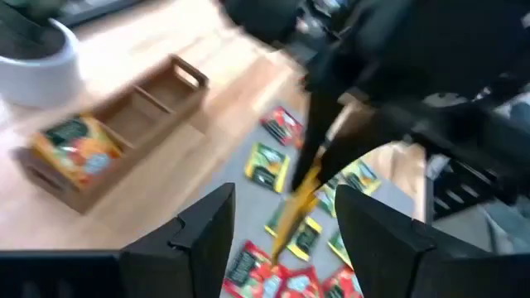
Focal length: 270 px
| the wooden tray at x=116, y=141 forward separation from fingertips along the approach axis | 21.1 cm |
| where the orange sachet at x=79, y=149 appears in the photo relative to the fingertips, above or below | above |
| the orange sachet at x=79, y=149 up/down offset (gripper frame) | down 4.2 cm |
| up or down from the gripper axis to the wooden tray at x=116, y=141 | down |
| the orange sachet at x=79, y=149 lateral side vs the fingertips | left |
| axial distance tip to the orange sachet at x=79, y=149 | 17.6 cm |
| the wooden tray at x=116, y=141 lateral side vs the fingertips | left |
